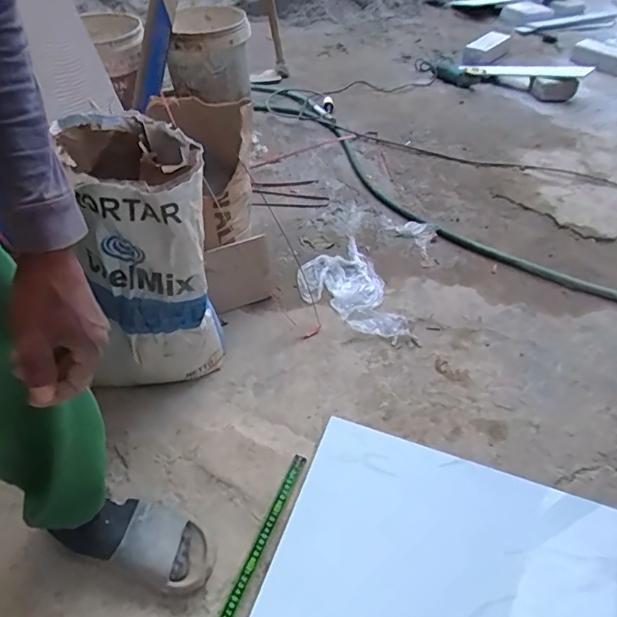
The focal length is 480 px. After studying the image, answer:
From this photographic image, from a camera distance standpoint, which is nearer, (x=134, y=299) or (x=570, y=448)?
(x=134, y=299)

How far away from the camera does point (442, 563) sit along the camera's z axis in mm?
786

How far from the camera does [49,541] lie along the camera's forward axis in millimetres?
832

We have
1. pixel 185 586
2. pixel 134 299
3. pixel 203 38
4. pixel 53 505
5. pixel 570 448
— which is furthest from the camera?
pixel 203 38

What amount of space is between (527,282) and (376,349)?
500 millimetres

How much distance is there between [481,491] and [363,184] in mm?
1110

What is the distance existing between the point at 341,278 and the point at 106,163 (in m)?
0.63

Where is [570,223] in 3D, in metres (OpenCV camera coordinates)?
(0.862, -0.280, 1.599)

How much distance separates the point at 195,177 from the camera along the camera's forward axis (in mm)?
787

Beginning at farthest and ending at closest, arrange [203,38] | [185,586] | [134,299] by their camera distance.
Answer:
[203,38] → [134,299] → [185,586]

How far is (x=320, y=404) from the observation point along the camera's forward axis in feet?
3.35

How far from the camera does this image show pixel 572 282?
1365mm

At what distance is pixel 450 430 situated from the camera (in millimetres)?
995

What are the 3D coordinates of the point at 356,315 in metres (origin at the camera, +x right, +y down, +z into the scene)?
(0.120, 0.018, 1.216)

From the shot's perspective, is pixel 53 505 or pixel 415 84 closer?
pixel 53 505

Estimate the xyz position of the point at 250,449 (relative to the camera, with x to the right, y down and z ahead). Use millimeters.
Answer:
(-113, 274, 932)

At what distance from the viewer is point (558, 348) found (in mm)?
1210

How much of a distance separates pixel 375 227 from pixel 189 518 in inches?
39.86

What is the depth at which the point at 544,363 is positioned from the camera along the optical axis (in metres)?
1.16

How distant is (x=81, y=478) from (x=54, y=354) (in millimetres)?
301

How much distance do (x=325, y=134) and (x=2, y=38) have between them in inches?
63.93

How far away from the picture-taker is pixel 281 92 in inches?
86.14

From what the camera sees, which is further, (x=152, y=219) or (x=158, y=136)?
(x=158, y=136)
